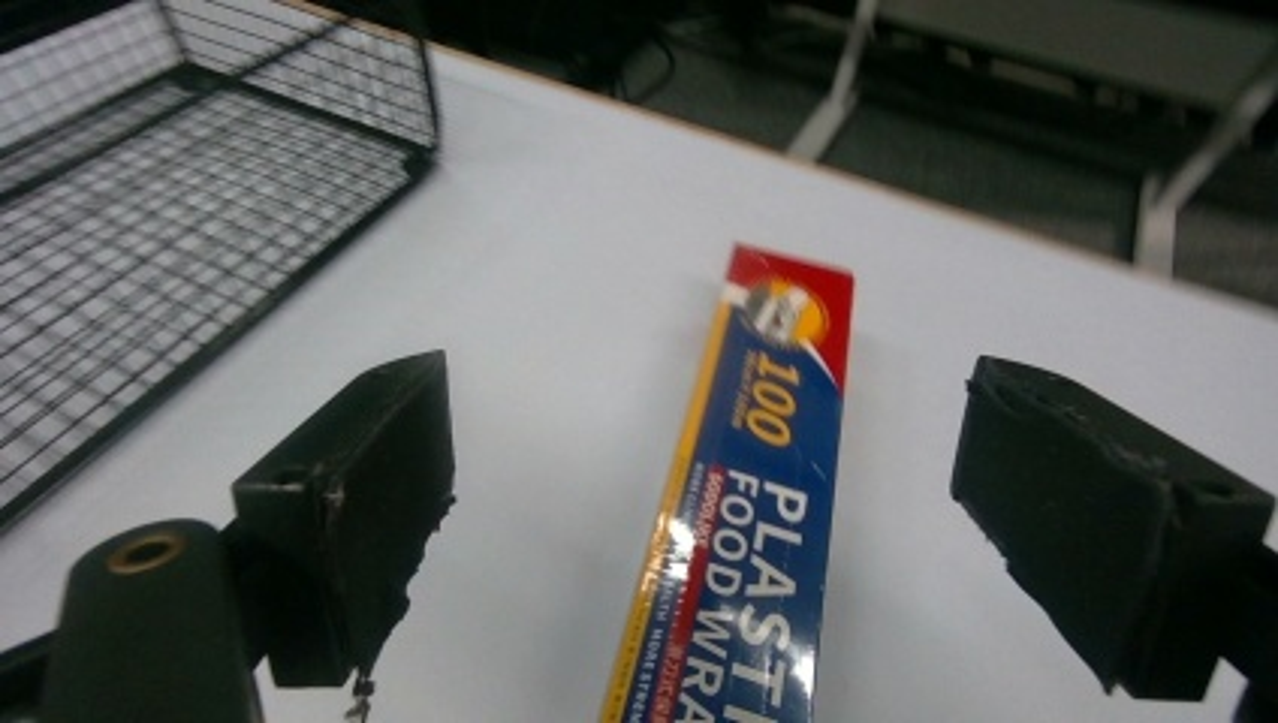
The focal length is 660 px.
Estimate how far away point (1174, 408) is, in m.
0.316
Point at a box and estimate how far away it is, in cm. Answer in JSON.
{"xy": [715, 655], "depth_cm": 17.4}
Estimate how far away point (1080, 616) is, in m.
0.073
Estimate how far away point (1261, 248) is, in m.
1.451
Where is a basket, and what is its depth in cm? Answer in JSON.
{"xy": [218, 125], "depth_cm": 39.0}
